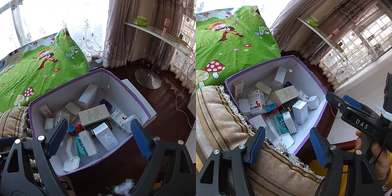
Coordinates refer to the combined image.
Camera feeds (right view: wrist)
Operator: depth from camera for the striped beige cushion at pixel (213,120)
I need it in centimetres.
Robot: Depth: 7.8cm.
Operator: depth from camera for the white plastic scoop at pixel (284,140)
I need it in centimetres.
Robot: Depth: 25.7cm.
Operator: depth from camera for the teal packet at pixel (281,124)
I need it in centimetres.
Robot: Depth: 28.9cm.
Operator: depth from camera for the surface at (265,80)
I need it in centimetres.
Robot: Depth: 36.3cm.
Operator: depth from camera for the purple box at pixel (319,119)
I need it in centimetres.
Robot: Depth: 28.4cm.
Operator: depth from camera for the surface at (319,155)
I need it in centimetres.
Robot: Depth: 7.6cm.
